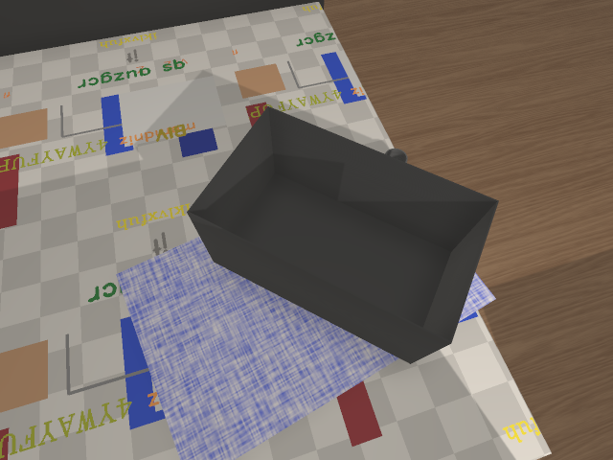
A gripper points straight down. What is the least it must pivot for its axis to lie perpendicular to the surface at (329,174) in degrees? 90°
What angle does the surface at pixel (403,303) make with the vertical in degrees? 90°
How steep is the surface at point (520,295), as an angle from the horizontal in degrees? 0°
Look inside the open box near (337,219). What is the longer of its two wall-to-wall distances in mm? 273 mm
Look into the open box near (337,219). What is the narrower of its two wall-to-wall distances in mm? 159 mm
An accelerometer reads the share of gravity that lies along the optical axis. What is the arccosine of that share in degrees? 27°
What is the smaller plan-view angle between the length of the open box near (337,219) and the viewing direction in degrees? 65°
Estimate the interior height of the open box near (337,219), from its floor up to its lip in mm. 131 mm
